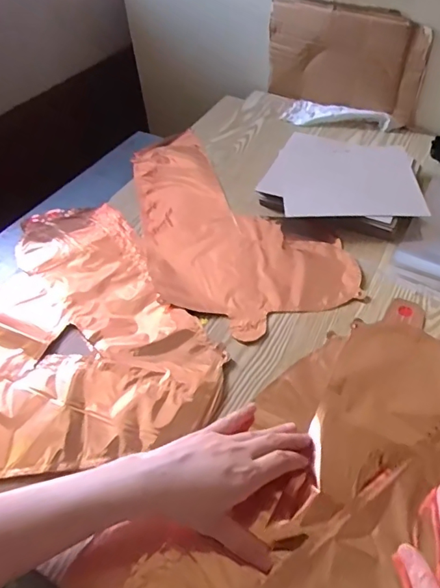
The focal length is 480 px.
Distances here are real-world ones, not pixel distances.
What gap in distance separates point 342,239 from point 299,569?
0.395 metres

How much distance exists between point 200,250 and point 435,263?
0.304m

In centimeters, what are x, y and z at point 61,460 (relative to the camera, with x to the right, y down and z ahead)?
(-14.5, 15.1, 46.1)

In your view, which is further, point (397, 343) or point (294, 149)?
point (294, 149)

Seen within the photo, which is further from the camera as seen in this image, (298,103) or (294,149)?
(298,103)

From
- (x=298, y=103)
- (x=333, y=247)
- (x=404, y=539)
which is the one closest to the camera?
(x=404, y=539)

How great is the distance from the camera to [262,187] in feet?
2.433

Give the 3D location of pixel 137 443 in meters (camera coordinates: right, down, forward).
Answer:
(-0.076, 0.137, 0.462)

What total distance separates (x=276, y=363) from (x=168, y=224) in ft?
0.900

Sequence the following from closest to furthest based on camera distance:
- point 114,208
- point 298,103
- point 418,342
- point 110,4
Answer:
point 418,342 → point 114,208 → point 298,103 → point 110,4

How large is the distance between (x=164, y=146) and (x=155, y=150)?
0.075 ft

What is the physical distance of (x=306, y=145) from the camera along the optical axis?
0.748 metres

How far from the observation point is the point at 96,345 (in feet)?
1.778

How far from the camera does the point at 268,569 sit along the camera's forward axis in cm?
39.1

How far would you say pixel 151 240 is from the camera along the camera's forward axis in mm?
663

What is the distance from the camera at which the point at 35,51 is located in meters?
1.266

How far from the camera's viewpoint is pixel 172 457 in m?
0.399

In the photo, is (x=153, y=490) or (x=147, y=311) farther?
(x=147, y=311)

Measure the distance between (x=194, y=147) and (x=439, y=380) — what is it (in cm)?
54.3

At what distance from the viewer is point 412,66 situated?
74.5 cm

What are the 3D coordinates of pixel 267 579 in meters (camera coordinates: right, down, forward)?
(0.037, 0.216, 0.387)

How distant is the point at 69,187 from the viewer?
792 millimetres

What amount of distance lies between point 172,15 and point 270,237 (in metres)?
0.830
